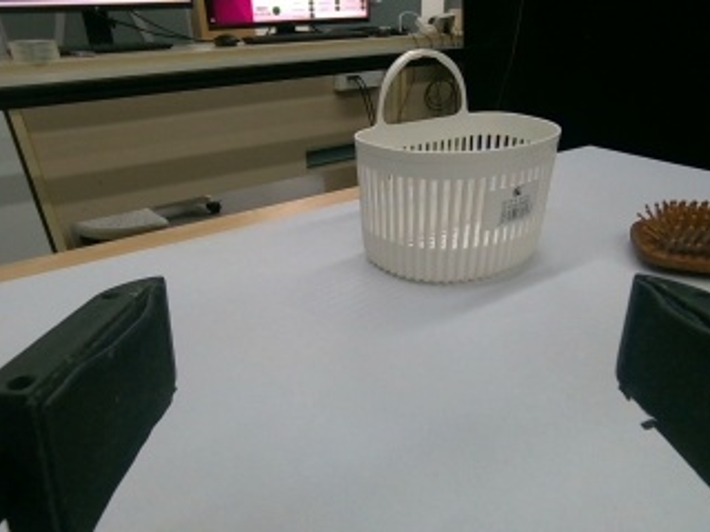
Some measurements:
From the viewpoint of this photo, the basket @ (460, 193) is 32 cm away.
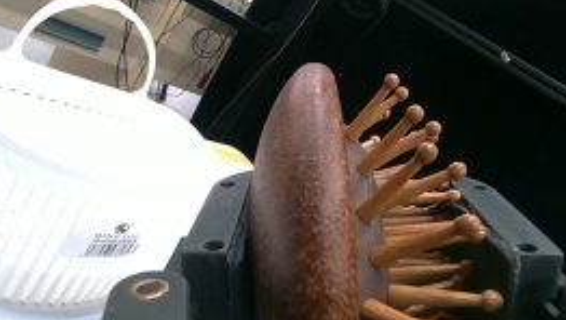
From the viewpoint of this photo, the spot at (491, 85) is 127 cm away.
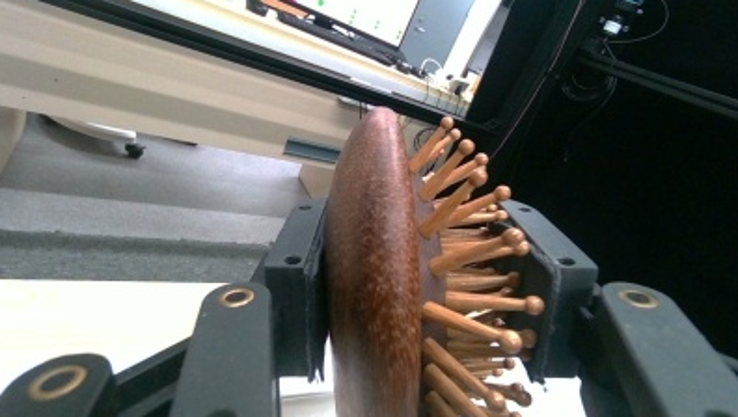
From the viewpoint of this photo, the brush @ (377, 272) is 7 cm away.
